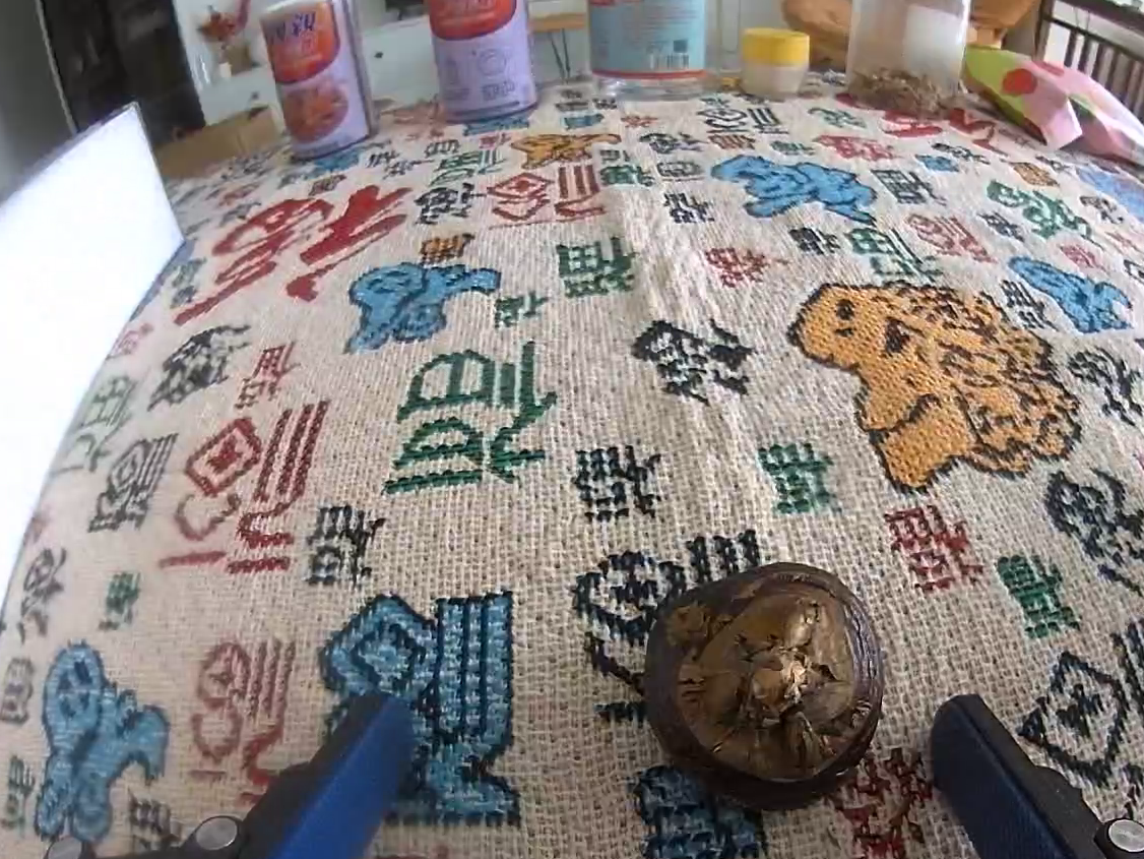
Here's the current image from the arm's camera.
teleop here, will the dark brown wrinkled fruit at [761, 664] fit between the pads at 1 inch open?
no
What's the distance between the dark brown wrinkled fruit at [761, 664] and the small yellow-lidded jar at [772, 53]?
16.0 inches
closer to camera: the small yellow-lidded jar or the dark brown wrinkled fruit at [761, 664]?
the dark brown wrinkled fruit
